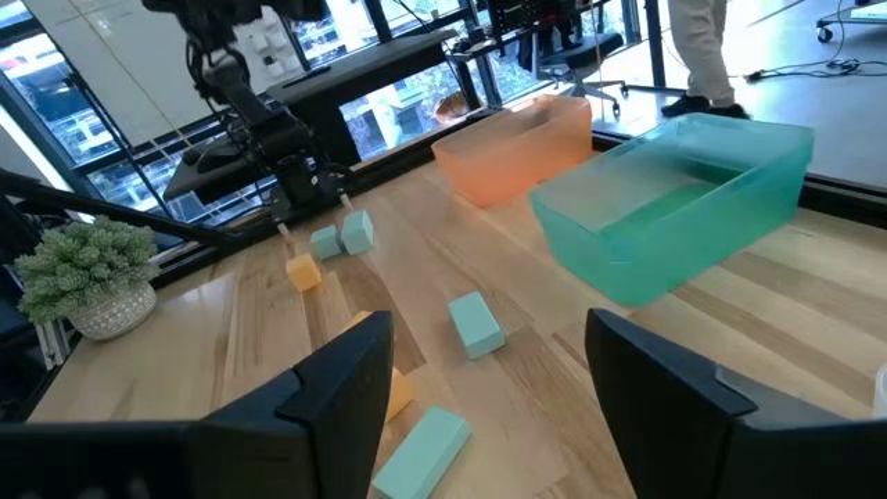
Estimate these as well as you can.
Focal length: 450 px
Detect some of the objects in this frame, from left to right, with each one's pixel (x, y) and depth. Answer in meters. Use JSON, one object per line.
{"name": "office chair", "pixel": [22, 223], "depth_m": 0.591}
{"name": "potted green plant", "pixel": [97, 275], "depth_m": 0.540}
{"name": "orange block", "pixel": [302, 270], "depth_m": 0.517}
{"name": "light green block", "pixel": [325, 243], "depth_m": 0.576}
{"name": "light green block", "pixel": [358, 229], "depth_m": 0.552}
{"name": "light green block", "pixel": [415, 469], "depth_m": 0.263}
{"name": "light green block", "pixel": [480, 334], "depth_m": 0.342}
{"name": "orange plastic bin", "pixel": [501, 157], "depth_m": 0.519}
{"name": "office chair", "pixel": [573, 65], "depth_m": 3.208}
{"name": "teal plastic bin", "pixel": [665, 205], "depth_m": 0.429}

